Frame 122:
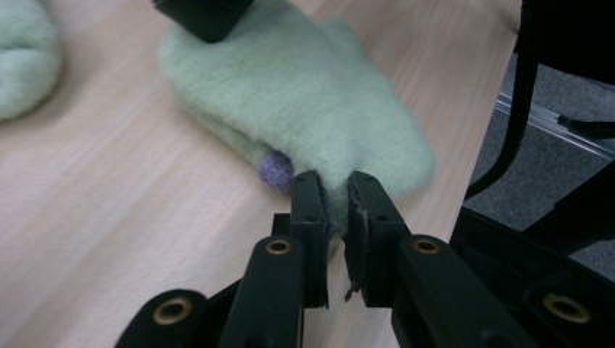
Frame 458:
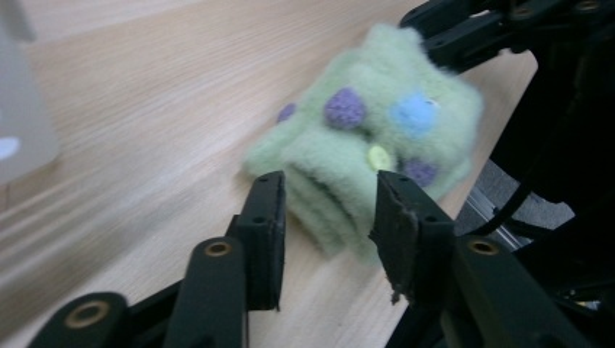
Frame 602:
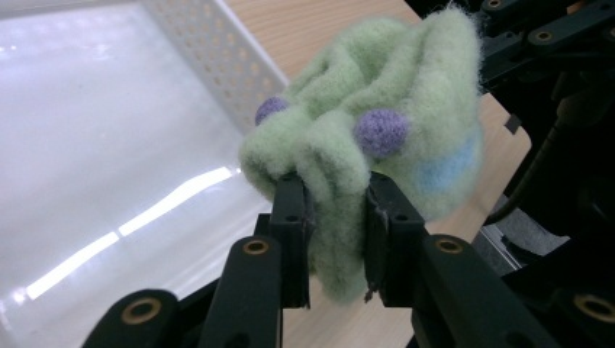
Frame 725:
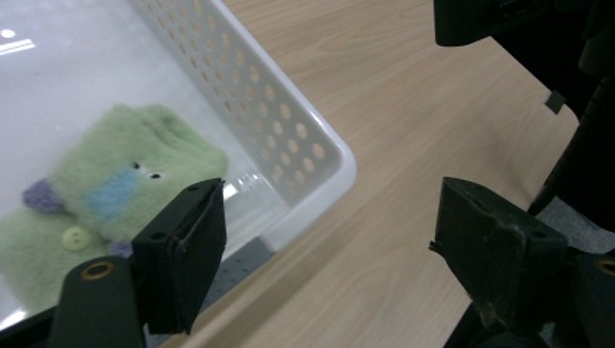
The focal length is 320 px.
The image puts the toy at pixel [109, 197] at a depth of 14.4cm.
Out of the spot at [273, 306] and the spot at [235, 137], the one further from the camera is the spot at [235, 137].
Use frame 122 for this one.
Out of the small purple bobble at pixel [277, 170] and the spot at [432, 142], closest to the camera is the small purple bobble at pixel [277, 170].
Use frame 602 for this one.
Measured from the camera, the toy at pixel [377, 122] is 8.6cm away.
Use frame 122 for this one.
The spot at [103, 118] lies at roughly 13.0cm from the camera.
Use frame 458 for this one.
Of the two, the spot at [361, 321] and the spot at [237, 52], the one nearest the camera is the spot at [361, 321].
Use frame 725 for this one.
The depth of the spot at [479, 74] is 40.3cm.
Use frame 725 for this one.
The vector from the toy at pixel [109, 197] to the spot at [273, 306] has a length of 11.1cm.
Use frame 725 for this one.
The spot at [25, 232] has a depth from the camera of 13.7cm.
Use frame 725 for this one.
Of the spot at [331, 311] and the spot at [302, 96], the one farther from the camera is the spot at [331, 311].
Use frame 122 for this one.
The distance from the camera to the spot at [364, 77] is 14.0cm.
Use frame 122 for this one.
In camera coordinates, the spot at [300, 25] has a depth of 12.0cm.
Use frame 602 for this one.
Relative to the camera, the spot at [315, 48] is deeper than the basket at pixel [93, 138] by 15.6cm.
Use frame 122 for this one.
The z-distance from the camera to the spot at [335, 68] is 12.5cm.
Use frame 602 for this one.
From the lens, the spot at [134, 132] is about 24.4cm away.
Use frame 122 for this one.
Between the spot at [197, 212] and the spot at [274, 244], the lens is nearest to the spot at [274, 244].
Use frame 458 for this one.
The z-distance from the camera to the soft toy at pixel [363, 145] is 12.9cm.
